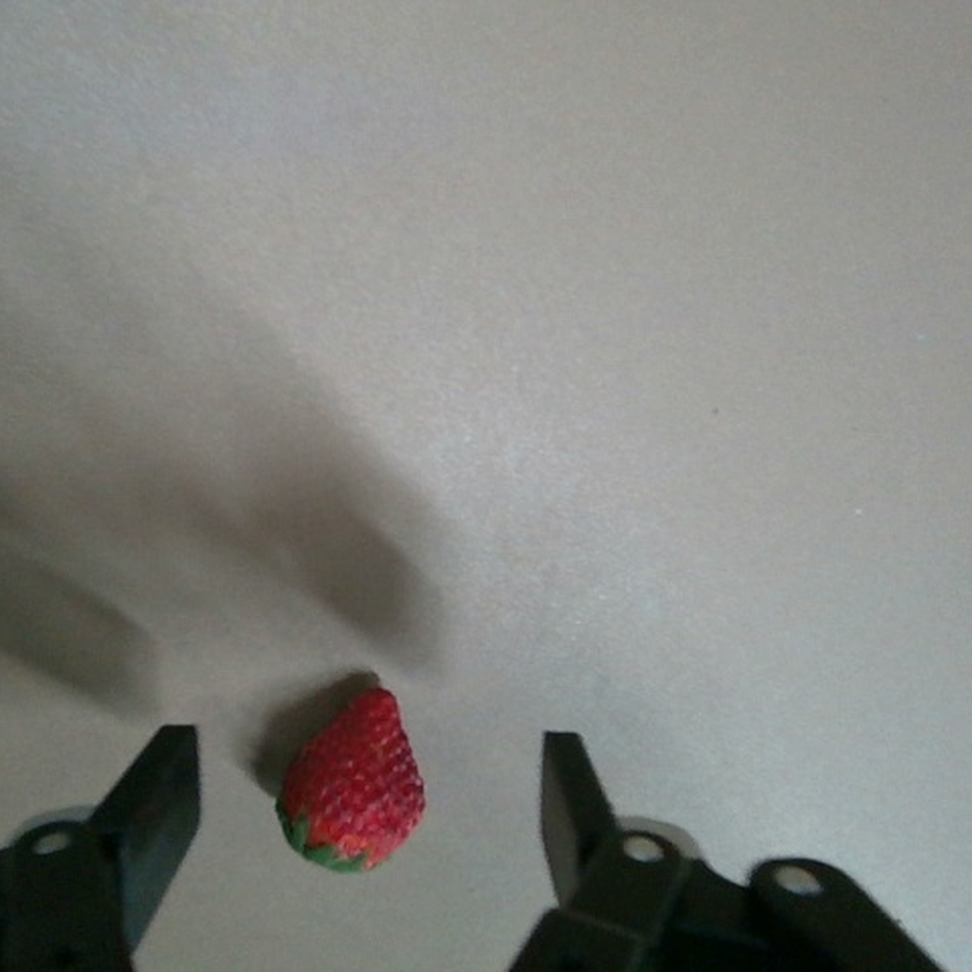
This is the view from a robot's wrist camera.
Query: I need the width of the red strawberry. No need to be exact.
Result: ~32 mm
